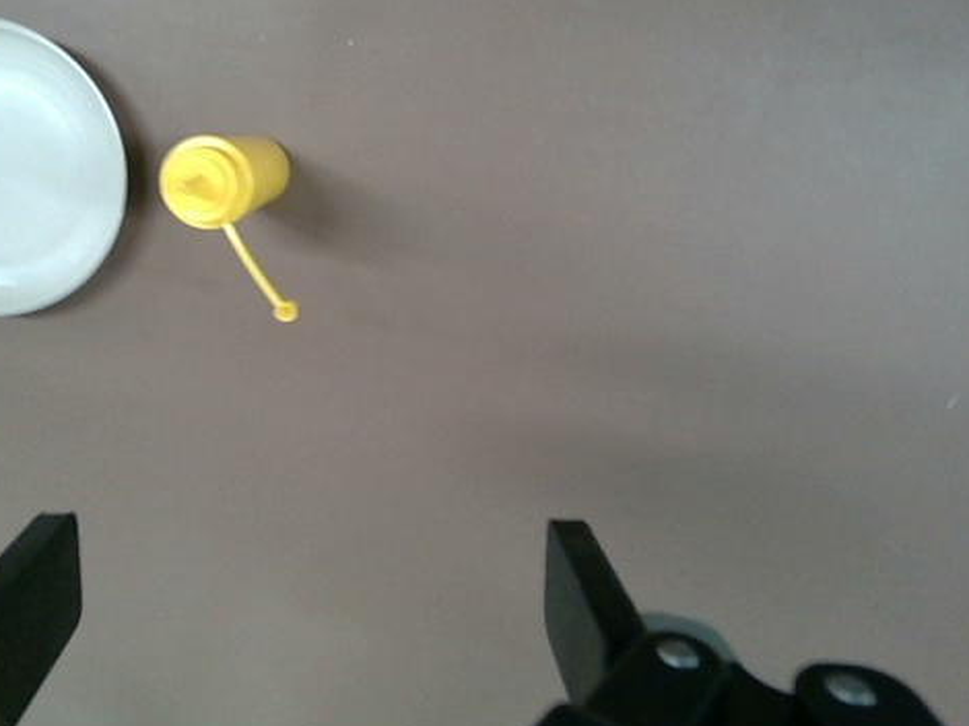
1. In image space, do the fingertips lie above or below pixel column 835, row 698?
above
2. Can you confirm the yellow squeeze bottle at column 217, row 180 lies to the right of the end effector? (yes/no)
no
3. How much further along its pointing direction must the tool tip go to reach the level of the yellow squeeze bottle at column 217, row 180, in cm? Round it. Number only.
24
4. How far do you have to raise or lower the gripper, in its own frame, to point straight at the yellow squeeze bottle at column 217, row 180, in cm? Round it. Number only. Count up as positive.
7
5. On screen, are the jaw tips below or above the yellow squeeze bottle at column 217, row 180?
below
